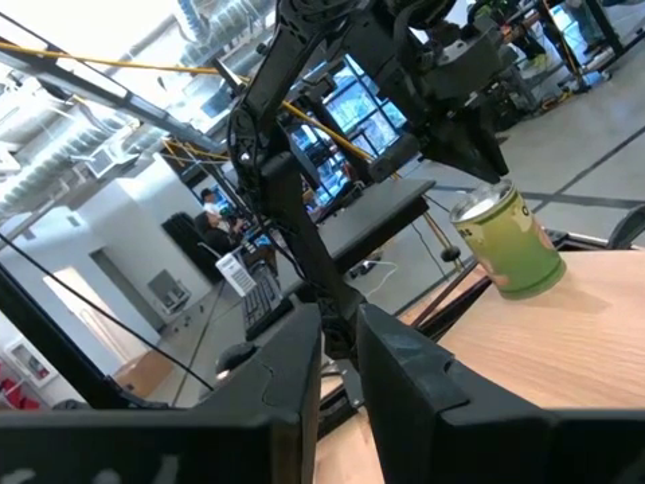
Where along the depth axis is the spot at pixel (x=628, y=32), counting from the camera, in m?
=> 4.17 meters
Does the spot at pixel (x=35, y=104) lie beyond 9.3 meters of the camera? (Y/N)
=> N
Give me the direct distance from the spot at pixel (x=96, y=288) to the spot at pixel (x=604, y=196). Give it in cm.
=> 484 centimeters
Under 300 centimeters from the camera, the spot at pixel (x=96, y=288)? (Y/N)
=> N
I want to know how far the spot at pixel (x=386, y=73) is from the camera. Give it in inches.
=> 16 inches
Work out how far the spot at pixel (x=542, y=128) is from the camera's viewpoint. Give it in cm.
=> 417 centimeters
